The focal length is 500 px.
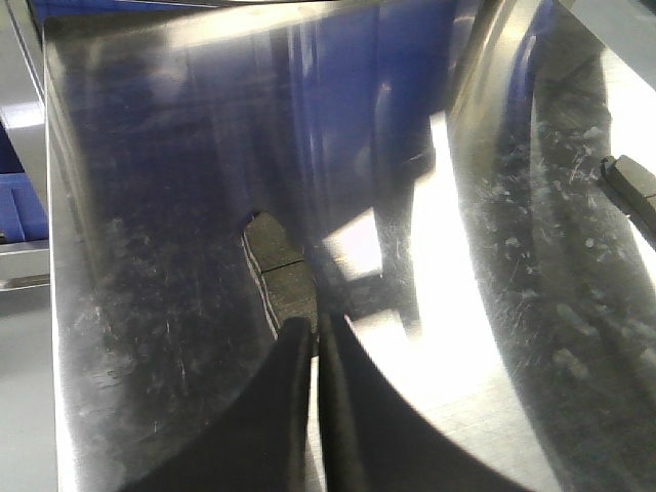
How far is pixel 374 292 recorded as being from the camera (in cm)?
35.4

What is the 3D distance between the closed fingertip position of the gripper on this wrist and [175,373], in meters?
0.209

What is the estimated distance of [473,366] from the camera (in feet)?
1.080

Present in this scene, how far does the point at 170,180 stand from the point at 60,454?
0.201 m

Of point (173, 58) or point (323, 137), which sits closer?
point (323, 137)

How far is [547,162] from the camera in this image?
0.463 meters

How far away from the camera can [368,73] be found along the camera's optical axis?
51.0 cm

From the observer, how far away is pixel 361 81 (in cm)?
50.0

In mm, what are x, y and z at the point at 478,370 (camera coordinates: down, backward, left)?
(93, -328, -104)

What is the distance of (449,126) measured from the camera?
1.564 feet

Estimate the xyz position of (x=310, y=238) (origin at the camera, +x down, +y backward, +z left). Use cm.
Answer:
(1.0, -37.7, 0.4)

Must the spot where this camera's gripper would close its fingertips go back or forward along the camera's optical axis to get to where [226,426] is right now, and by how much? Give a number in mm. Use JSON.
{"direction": "back", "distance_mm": 47}

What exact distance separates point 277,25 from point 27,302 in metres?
0.904

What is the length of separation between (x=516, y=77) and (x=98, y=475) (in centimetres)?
50.8

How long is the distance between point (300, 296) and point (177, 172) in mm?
150

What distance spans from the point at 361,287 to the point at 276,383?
0.896ft

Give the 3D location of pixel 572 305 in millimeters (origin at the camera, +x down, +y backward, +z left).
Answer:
(58, -368, -184)

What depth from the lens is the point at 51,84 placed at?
44.4 centimetres

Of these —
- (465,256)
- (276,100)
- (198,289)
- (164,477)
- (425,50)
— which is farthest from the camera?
(425,50)

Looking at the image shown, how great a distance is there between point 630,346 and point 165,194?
349 mm

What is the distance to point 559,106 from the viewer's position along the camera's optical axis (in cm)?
51.7

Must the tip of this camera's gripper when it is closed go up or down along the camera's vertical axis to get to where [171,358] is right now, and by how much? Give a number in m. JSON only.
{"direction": "down", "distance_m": 0.050}

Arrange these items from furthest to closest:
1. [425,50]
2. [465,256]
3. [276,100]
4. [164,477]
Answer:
[425,50] > [276,100] > [465,256] > [164,477]

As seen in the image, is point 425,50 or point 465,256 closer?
point 465,256

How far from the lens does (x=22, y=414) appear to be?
0.978 m

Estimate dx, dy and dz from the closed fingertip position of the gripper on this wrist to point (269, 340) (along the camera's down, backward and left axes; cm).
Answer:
(4.3, -20.3, 3.0)

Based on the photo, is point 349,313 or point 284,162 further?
point 284,162
